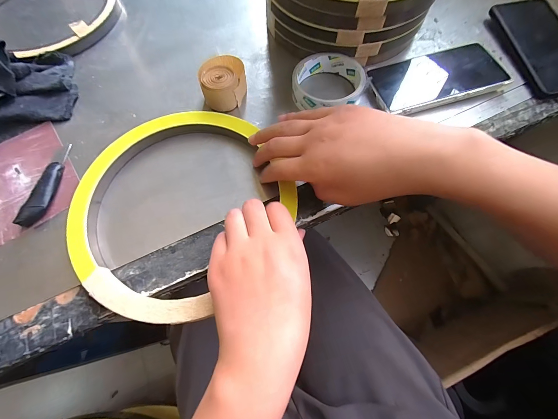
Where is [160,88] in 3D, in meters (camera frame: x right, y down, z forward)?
(-0.159, -0.163, 0.343)

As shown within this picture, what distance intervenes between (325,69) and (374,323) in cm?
38.6

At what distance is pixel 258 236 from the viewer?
19.6 cm

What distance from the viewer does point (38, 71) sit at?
13.36 inches

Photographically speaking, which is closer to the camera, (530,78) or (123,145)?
(123,145)

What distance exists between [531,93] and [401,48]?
0.171 metres

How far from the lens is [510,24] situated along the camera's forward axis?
0.358 metres

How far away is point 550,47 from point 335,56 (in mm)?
283

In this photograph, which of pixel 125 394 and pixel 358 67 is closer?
pixel 358 67

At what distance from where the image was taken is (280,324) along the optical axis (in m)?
0.172

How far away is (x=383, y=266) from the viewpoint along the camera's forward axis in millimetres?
991

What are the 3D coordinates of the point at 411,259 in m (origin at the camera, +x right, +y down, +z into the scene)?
(0.522, 0.198, 1.006)

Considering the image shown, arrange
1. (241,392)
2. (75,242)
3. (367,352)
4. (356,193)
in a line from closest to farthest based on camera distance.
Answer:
(241,392) → (356,193) → (75,242) → (367,352)

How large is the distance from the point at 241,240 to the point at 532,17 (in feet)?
1.653

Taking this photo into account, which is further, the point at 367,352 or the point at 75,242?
the point at 367,352

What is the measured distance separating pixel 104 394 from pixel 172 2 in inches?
43.47

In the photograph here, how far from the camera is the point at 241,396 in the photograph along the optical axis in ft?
0.511

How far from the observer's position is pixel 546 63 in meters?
0.328

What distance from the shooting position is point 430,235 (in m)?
1.030

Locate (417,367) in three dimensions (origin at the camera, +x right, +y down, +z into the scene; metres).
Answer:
(0.220, 0.251, 0.405)

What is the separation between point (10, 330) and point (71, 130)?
226 mm

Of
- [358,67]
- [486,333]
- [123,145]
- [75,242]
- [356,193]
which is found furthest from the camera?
[486,333]

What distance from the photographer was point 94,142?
31.3 cm
